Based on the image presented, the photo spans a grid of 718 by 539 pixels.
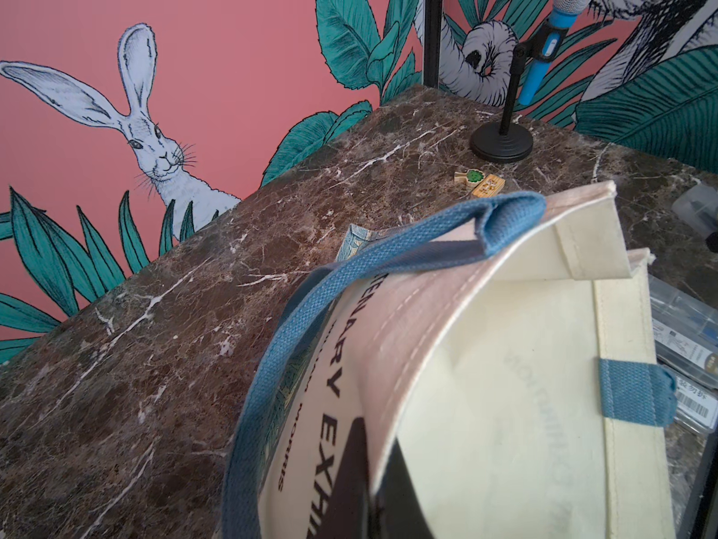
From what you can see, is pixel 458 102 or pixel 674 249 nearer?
pixel 674 249

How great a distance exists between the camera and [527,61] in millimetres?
514

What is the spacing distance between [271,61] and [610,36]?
24.84 inches

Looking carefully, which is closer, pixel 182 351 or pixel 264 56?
pixel 182 351

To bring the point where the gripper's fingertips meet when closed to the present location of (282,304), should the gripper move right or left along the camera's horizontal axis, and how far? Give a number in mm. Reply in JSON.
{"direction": "left", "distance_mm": 117}

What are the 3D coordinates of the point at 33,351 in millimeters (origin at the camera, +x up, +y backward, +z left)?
(-114, -478, 488)

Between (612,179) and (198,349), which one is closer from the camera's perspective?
(198,349)

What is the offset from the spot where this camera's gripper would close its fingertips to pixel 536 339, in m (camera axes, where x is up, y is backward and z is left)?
(0.005, -0.096, -0.111)

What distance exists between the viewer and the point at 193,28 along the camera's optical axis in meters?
0.433

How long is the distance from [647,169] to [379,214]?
1.564 feet

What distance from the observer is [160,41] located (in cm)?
41.8

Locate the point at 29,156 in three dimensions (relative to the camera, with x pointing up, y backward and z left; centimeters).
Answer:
(13.3, -39.2, 41.1)

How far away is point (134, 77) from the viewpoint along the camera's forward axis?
1.373 ft

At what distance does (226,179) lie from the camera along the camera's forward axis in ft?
1.888

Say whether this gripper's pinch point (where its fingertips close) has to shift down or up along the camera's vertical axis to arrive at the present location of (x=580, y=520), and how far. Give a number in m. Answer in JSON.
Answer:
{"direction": "down", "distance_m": 0.101}

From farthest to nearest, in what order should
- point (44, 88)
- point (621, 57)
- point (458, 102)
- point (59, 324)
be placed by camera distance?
1. point (458, 102)
2. point (621, 57)
3. point (59, 324)
4. point (44, 88)

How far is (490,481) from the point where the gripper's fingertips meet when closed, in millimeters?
135

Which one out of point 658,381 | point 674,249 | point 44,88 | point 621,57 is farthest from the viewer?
point 621,57

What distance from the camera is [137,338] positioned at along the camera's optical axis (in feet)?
1.519

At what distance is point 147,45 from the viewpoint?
0.411 m

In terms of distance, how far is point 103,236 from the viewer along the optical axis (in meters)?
0.487

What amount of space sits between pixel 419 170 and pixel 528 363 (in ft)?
1.505

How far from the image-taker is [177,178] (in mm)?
518

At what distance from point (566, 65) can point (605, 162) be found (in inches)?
9.45

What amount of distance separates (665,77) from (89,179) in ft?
3.163

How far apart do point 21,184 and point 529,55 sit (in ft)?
2.471

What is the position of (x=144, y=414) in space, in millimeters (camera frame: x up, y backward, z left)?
(-170, -396, 268)
